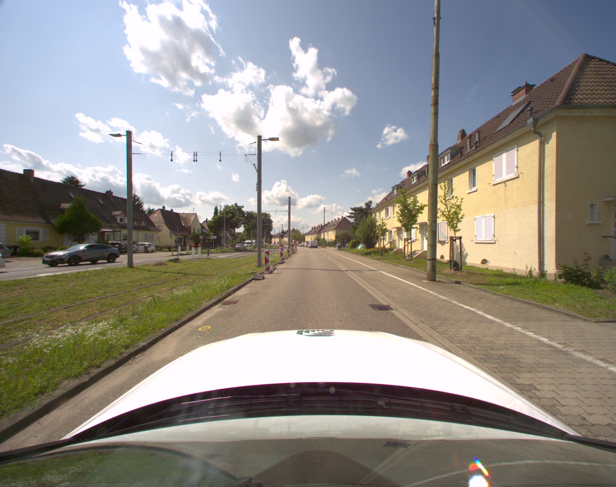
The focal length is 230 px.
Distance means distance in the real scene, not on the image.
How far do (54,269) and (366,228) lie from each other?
25.8 metres

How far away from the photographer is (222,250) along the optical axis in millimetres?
40790

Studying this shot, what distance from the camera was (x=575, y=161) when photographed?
28.8 ft

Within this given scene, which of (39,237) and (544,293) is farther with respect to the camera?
(39,237)

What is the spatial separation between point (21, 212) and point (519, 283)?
138 ft

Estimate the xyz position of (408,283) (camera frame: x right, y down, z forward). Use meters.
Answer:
(3.49, 1.46, 8.34)

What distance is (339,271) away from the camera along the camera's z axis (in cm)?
1190

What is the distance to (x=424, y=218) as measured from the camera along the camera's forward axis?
19.2 metres

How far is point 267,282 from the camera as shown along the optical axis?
29.5 ft

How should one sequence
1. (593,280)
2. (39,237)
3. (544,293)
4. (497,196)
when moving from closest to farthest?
(544,293)
(593,280)
(497,196)
(39,237)

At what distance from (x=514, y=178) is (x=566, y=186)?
6.53ft

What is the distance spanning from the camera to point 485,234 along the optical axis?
12259 mm

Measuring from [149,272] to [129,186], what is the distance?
5969 millimetres

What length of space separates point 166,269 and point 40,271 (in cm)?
620

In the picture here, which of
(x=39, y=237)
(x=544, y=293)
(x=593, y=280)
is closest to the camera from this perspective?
(x=544, y=293)

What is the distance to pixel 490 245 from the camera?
12.0 metres

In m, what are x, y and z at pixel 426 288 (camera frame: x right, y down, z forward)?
(3.65, 1.47, 7.33)

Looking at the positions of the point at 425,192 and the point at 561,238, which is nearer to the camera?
the point at 561,238

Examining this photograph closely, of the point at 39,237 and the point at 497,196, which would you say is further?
the point at 39,237

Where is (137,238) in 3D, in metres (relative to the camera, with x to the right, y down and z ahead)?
(-30.56, -0.58, 40.25)

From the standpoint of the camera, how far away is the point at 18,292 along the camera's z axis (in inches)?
311

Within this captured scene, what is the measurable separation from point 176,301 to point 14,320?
3186 millimetres

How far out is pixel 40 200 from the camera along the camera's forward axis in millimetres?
27814
